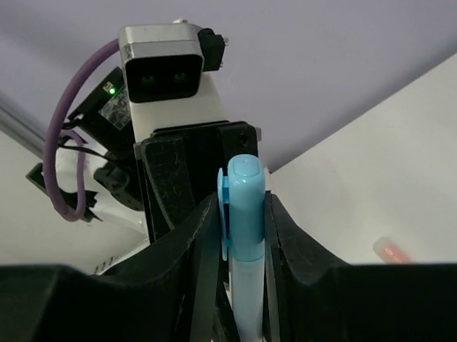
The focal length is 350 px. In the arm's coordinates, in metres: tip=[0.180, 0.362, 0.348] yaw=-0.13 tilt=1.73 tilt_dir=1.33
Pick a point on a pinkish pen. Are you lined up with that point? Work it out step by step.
Pinkish pen: at (393, 251)
Going straight down, the gripper lands at: (243, 201)
Error right in the picture ≈ -0.003 m
Error up in the picture ≈ 0.168 m (measured in the arm's xy plane; from this camera angle, the point appears below the landing spot)
Picture right, in the arm's axes = (cos(yaw), sin(yaw)) = (cos(-0.13), sin(-0.13)) = (0.992, -0.130)
Picture up, in the arm's axes = (-sin(yaw), cos(yaw)) = (0.130, 0.992)
Move = error right · picture right + error up · picture up = -0.003 · (0.992, -0.130) + 0.168 · (0.130, 0.992) = (0.019, 0.167) m
Goal = tip + move = (0.180, 0.362) + (0.019, 0.167) = (0.199, 0.529) m
Length of the move = √(0.019² + 0.167²) = 0.168 m
Lined up (within 0.02 m)? 0.168 ≥ 0.02, so no
